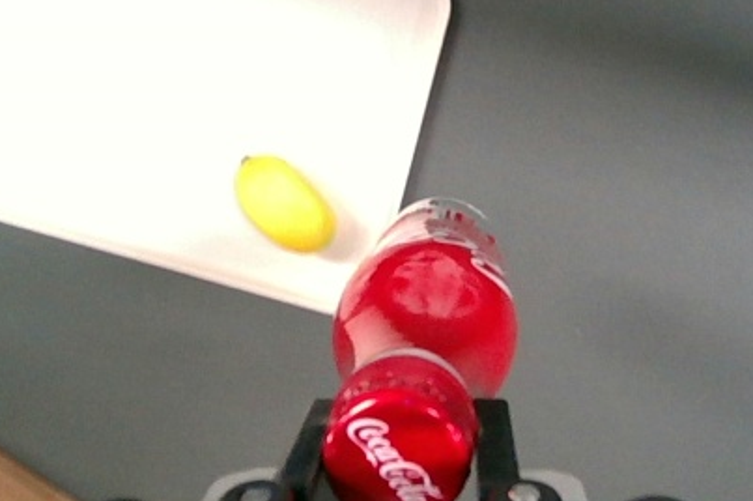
> Quick check: width of the yellow fruit?
Roughly 4.8 cm.
> What's the span of the yellow fruit along its longest direction?
Roughly 8.3 cm.
> If you measured straight from the tray seen at (129, 40) to the yellow fruit seen at (279, 200) with a ruler, what would you get?
Roughly 17.9 cm.
> Camera-wise, the bottle or the yellow fruit, which is closer?
The bottle.
